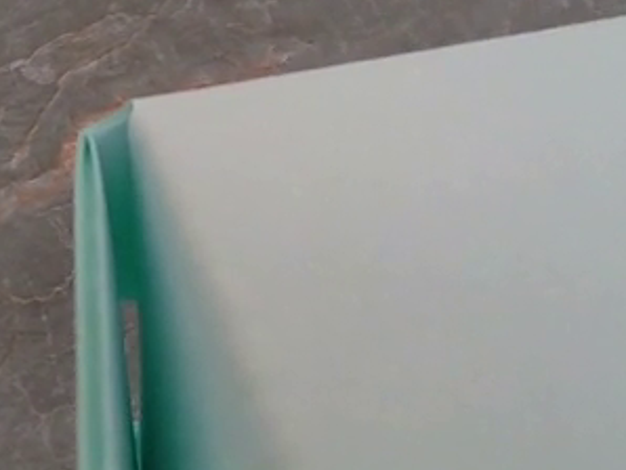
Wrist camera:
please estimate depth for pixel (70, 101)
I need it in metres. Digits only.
0.249
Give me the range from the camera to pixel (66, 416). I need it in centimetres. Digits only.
21.7
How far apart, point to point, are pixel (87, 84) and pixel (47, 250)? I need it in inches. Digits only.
2.2
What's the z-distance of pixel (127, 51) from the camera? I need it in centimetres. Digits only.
26.3
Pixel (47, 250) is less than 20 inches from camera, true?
yes
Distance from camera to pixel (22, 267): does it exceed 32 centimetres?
no
